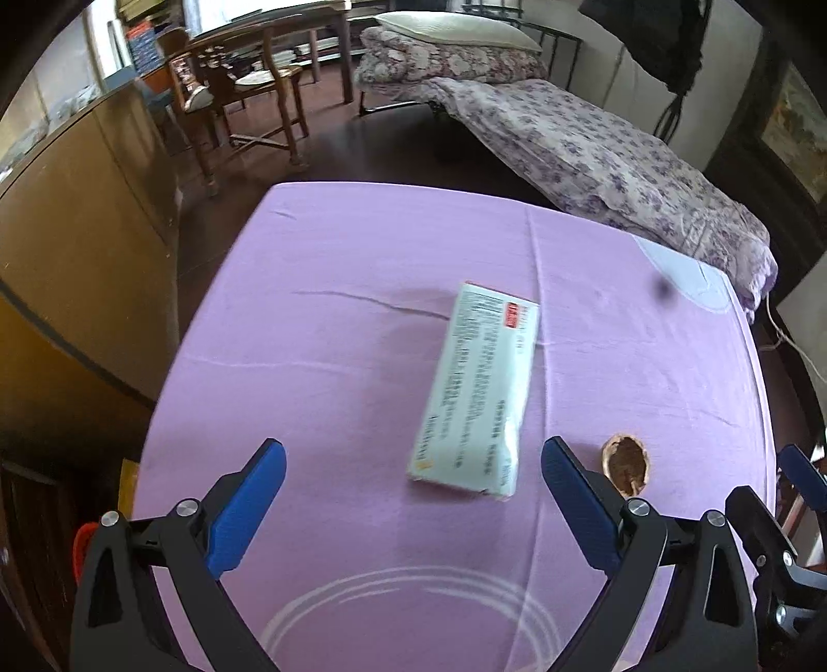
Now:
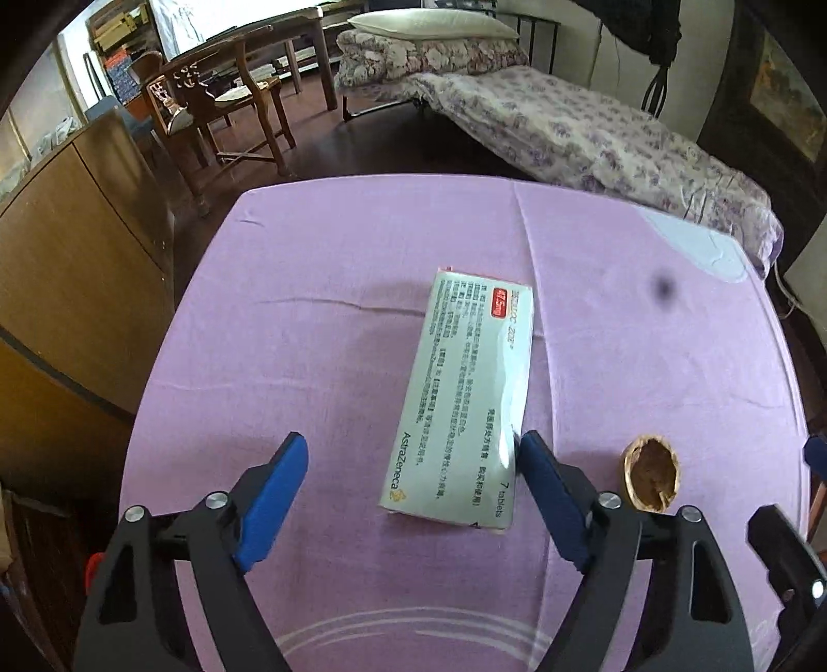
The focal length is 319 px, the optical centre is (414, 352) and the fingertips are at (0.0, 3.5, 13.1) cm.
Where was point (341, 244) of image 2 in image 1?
[372, 246]
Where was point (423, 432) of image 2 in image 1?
[447, 414]
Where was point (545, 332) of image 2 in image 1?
[545, 342]
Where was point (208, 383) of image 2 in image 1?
[243, 361]
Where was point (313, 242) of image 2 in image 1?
[346, 242]
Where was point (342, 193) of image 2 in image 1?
[373, 198]
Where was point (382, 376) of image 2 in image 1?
[410, 366]
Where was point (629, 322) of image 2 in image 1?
[619, 339]
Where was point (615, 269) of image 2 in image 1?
[610, 292]
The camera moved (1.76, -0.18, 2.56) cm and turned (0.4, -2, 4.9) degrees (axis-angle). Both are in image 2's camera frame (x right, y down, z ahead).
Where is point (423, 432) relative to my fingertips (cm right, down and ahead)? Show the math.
Match in image 1: (447, 414)
Lens distortion: small
With the camera's turn undone = (447, 414) rotated by (-0.4, 2, -4.9) degrees = (464, 413)
Shift in x = 464 - 423 = 41 px
Pixels from centre = 464 - 414 = 50 px
Depth = (focal length · move right - pixels from centre · move ahead) / shift = (319 · 1.76 - 50 · 2.56) / 41 = (561.44 - 128) / 41 = 433.44 / 41 = 10.6 cm
Right of the camera = (x - centre x) · depth / focal length = (423 - 414) · 10.6 / 319 = 0.3 cm
Down from the camera = (y - centre y) · depth / focal length = (432 - 352) · 10.6 / 319 = 2.7 cm
Offset = (right, down, depth) - fingertips = (0.3, 2.7, 10.6) - (0.0, 3.5, 13.1) = (0.3, -0.8, -2.5) cm
If I closed now, would that point be between the fingertips? maybe
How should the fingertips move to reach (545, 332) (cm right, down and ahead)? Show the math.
Match in image 1: (545, 342)
Lens distortion: too large to triangulate
Estimated depth ≈ 14.4 cm
Right of the camera ≈ 6.2 cm
Down from the camera ≈ -0.9 cm
Offset = (right, down, depth) - fingertips = (6.2, -0.9, 14.4) - (0.0, 3.5, 13.1) = (6.2, -4.4, 1.3) cm
If I closed now, would that point be between the fingertips? no
